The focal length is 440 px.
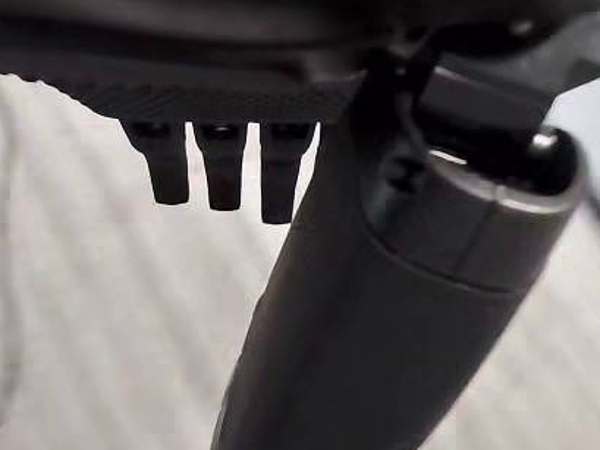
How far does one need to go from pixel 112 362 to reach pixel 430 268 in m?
0.66

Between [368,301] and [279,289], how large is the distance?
0.02 m

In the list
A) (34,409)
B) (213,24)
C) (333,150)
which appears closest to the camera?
(213,24)

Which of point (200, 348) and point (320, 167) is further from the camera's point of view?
point (200, 348)

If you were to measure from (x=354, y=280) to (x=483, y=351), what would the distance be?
25 millimetres

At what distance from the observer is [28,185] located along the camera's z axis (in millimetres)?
677

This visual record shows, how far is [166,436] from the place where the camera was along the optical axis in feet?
2.02

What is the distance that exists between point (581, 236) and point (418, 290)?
1521 mm

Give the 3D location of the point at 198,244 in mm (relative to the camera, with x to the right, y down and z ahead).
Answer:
(-179, 34, 771)

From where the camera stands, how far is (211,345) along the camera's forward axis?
0.70 m

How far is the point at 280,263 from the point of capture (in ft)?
0.27

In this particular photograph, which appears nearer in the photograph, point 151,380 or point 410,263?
point 410,263

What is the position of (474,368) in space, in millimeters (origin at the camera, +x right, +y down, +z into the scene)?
(29, 24, 75)

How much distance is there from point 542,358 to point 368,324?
1.18 metres

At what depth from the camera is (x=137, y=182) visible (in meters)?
0.77

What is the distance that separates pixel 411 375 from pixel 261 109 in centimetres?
4.9

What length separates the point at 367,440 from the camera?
0.08 meters

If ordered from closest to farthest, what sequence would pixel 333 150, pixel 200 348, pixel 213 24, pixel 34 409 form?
pixel 213 24
pixel 333 150
pixel 34 409
pixel 200 348

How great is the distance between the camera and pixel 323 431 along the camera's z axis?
0.278 ft

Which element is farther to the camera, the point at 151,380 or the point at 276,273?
the point at 151,380

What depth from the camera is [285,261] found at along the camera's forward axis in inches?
3.08

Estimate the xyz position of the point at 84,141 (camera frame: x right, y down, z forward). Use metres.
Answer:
(-0.371, -0.143, 0.754)

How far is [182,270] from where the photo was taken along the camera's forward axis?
0.74 m
